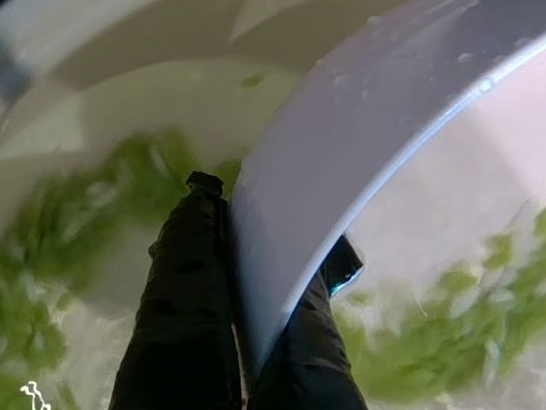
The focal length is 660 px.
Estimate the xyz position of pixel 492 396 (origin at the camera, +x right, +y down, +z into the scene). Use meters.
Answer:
(0.053, 0.048, 0.171)

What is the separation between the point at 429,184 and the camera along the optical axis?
15.6 centimetres

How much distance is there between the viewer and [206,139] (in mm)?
224

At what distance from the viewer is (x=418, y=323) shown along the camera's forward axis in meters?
0.166

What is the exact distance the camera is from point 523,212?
164 millimetres

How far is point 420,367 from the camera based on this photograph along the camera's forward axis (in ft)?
0.551

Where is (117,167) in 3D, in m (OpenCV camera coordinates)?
(-0.052, -0.012, 0.214)

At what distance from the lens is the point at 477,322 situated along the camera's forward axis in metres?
0.169

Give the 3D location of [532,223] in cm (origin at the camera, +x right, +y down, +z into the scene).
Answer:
(5.9, 0.5, 16.5)

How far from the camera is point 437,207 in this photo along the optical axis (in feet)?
0.518

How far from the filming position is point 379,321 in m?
0.162

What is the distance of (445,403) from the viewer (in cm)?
17.1
